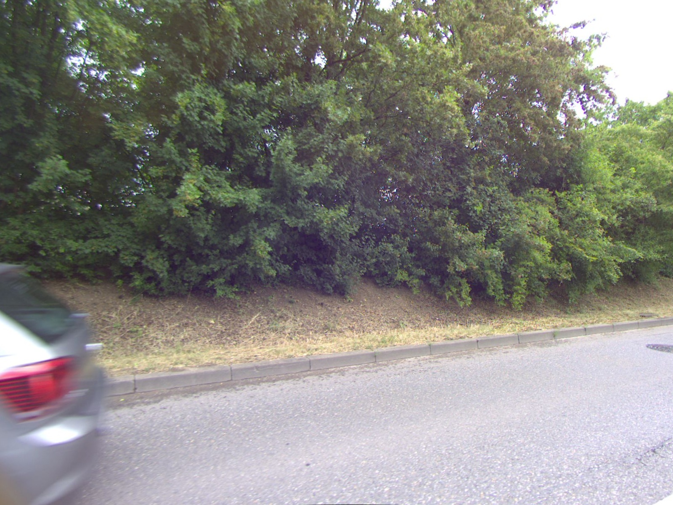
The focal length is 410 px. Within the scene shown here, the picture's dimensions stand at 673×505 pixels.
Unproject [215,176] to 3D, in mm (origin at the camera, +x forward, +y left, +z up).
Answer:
(6317, 1816, 1102)

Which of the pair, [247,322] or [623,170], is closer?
[247,322]

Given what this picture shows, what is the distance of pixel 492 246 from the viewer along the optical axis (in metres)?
8.19

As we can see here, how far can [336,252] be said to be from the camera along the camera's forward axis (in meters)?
8.13

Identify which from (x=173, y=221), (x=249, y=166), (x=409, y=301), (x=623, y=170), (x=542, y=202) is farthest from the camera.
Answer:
(x=623, y=170)

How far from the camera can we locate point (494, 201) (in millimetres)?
9714

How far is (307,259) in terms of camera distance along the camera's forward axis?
8646mm

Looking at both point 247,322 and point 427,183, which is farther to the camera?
point 427,183

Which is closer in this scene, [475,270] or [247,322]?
[247,322]

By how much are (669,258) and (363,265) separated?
38.4 ft

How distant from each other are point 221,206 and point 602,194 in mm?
10146

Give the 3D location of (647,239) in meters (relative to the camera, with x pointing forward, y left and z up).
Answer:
(11.45, -8.87, 0.35)

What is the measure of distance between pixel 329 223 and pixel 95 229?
3595mm

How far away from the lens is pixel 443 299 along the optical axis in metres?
9.21

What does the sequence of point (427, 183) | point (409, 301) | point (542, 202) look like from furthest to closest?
point (542, 202) → point (427, 183) → point (409, 301)

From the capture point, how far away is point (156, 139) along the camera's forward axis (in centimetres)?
675

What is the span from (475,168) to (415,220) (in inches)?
73.3

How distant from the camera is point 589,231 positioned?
10.2 metres

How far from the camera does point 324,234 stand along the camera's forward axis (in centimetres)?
797

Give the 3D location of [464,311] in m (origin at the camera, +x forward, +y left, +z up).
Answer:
(8.88, -2.78, -1.24)

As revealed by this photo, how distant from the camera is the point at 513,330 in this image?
7307 millimetres

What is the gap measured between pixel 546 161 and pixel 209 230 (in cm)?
904

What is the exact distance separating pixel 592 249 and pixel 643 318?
186 cm
